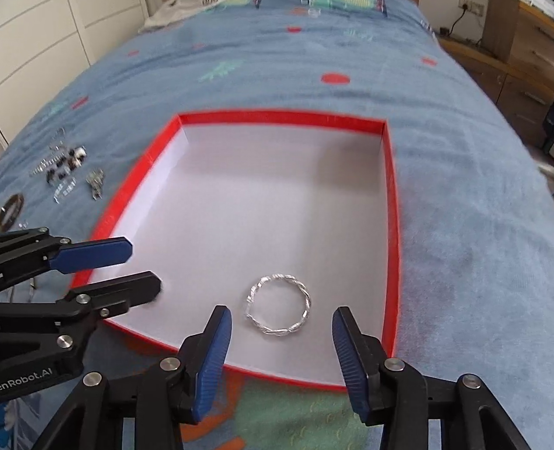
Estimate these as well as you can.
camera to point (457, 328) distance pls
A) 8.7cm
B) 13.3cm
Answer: B) 13.3cm
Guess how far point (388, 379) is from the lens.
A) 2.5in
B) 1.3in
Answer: A) 2.5in
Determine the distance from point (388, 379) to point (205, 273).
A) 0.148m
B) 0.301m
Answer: A) 0.148m
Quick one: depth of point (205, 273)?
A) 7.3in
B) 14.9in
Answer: A) 7.3in
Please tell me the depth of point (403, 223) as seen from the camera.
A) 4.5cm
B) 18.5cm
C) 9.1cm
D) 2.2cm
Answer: B) 18.5cm
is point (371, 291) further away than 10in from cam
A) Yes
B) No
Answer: B) No
